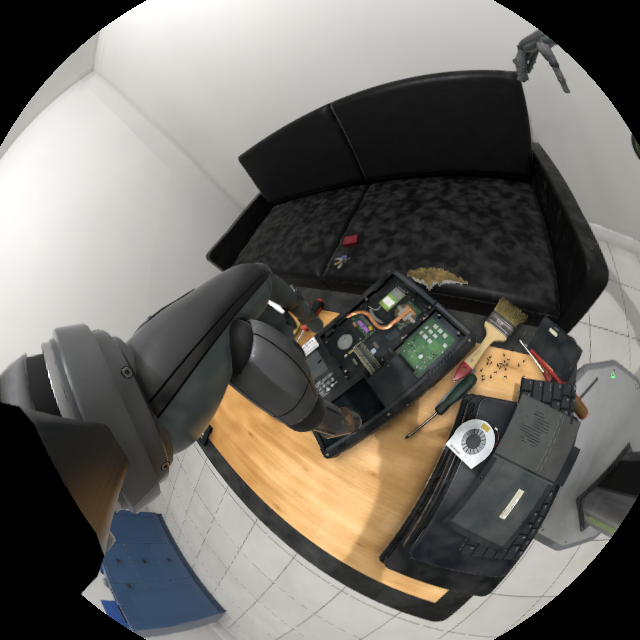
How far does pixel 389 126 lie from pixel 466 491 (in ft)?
3.675

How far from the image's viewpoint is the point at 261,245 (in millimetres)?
1222

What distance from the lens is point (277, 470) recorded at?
403 millimetres

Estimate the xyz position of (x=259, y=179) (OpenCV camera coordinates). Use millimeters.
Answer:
(-408, -948, 1232)

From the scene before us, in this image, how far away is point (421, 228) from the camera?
0.668 metres

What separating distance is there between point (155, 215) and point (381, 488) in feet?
7.178

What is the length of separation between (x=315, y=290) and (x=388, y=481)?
1.602 ft

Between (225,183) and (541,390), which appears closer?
(541,390)

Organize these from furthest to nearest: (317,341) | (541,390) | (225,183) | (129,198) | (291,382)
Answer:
(225,183)
(129,198)
(317,341)
(541,390)
(291,382)

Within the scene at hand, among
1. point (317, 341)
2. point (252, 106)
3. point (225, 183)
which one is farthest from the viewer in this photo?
point (225, 183)

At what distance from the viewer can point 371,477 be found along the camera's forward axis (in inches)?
12.23

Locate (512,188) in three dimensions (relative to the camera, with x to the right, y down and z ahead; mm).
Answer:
(764, -522, 515)

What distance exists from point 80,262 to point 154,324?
2047mm

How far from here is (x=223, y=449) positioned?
0.506 m

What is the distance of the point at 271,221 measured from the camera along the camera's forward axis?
132.9 cm

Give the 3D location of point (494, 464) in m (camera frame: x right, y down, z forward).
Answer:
(0.230, 0.190, 0.178)

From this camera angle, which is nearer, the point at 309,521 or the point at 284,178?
the point at 309,521

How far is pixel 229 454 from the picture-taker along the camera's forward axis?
488 millimetres

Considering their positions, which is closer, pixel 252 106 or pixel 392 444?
pixel 392 444

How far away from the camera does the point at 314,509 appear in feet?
1.054

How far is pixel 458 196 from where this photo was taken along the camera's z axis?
63.9 cm

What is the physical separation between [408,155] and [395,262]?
53.9 cm

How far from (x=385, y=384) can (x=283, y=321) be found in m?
0.248
